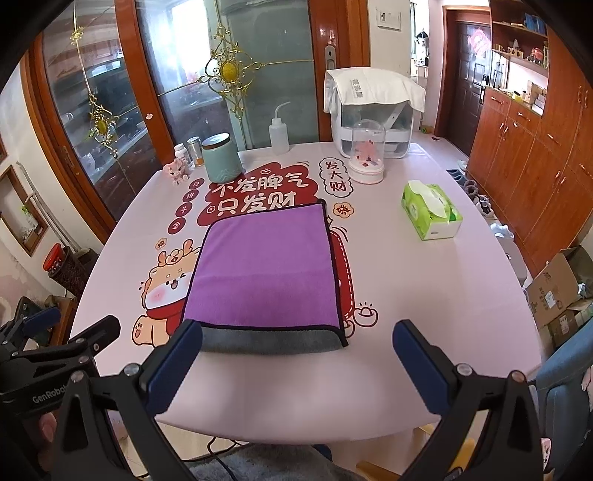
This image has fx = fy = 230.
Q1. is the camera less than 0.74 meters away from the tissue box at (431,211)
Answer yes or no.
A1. yes

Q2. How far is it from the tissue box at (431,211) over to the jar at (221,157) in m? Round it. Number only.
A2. 0.56

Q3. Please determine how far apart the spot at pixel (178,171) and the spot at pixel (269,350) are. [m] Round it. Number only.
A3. 0.68

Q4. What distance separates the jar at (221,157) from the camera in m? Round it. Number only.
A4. 0.59

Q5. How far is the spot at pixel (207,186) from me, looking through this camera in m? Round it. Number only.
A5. 0.67

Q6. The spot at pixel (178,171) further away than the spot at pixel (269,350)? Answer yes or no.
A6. yes

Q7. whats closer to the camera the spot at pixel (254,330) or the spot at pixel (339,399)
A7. spot at pixel (339,399)

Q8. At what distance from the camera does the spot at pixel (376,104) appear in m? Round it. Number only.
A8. 0.54

